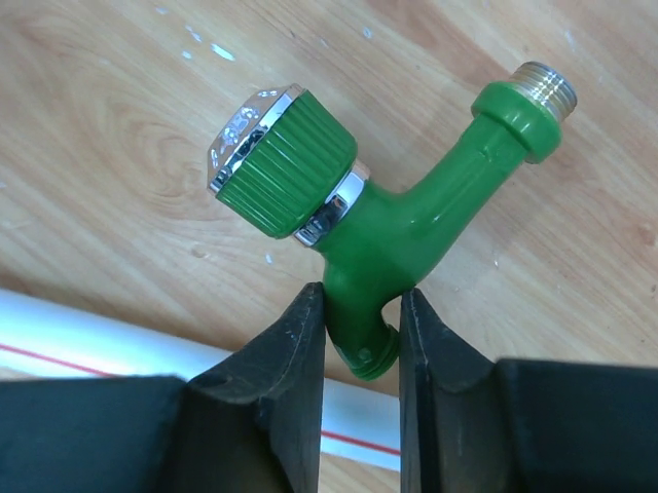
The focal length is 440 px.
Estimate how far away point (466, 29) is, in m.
0.16
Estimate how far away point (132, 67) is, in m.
0.16
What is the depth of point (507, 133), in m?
0.12
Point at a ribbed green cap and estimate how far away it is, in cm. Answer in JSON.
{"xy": [297, 163], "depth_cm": 11.0}
